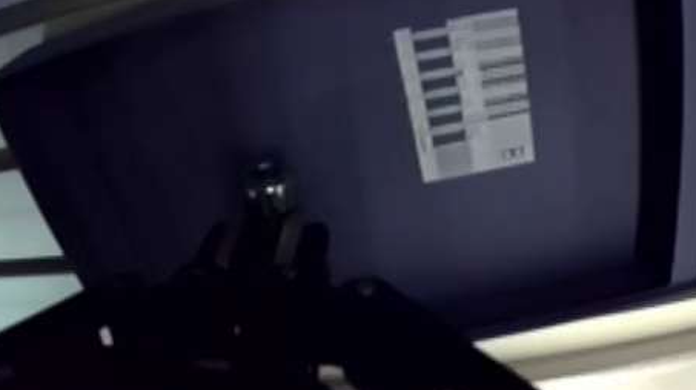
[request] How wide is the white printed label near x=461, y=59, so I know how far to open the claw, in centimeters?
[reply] About 4 cm across.
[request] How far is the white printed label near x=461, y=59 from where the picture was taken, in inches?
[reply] Maybe 7 in.
